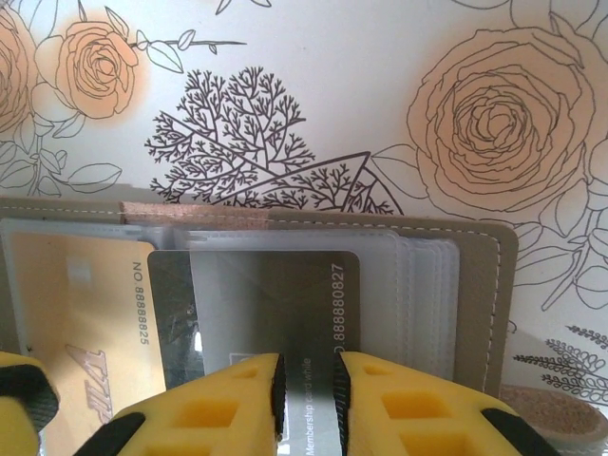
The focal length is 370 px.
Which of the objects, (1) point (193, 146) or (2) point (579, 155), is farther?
(1) point (193, 146)

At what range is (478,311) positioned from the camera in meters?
0.09

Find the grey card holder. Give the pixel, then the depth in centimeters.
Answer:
[480,313], 8.7 centimeters

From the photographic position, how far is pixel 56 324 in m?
0.12

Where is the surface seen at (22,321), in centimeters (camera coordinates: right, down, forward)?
(-9.3, 3.1, 12.0)

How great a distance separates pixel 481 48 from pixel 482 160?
2.3 cm

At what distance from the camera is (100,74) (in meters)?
0.10

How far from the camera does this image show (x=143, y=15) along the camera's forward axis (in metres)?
0.10

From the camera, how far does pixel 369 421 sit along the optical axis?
2.38 inches

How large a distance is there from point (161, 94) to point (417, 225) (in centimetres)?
7.5

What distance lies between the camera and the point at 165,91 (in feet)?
0.32

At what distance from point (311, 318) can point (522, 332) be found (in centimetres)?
5.0

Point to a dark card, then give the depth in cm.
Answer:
(275, 304), 9.3 cm

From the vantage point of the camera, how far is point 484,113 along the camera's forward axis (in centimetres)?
8.0

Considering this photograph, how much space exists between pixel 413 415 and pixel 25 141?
13.3 cm

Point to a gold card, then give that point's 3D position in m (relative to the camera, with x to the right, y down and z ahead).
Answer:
[76,313], at (-0.069, 0.026, 0.111)

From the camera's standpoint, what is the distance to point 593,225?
0.259 ft

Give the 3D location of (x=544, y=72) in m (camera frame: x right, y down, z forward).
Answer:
(0.049, -0.032, 0.075)

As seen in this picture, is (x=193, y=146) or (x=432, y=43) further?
(x=193, y=146)
